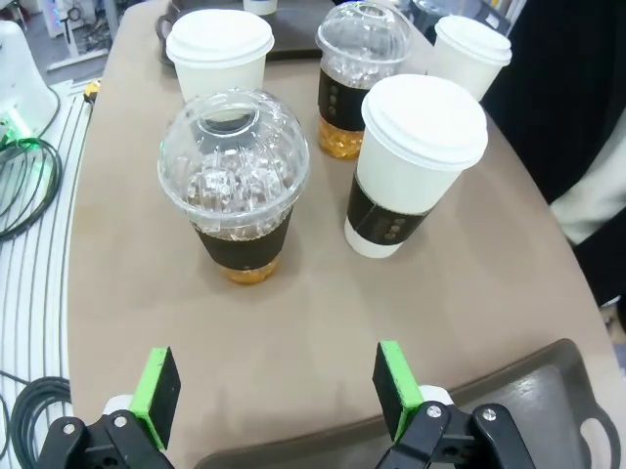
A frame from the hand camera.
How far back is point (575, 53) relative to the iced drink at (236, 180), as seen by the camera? 14.5 cm
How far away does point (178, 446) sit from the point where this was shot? 24.0 cm
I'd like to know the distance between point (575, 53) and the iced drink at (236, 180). 45.6 cm
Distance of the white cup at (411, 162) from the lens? 21.0 cm
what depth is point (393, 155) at 21.4 cm
